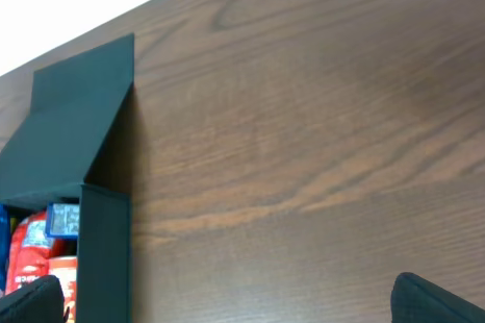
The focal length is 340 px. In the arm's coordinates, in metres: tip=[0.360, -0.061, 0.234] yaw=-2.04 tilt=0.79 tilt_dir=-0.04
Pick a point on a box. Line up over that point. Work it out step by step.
Box: at (34, 176)
Going straight down, the gripper lands at: (327, 281)
Error right in the picture ≈ -0.313 m
Error up in the picture ≈ 0.113 m
Picture right, in the arm's axes = (cos(yaw), sin(yaw)) = (cos(-2.04), sin(-2.04)) = (-0.452, -0.892)
Picture up, in the arm's axes = (-sin(yaw), cos(yaw)) = (0.892, -0.452)
Move = error right · picture right + error up · picture up = -0.313 · (-0.452, -0.892) + 0.113 · (0.892, -0.452) = (0.242, 0.228) m
Target = tip + move = (0.360, -0.061) + (0.242, 0.228) = (0.602, 0.167) m
Length of the move = √(0.242² + 0.228²) = 0.332 m
Lined up to begin with (within 0.02 m)? 0.332 ≥ 0.02, so no
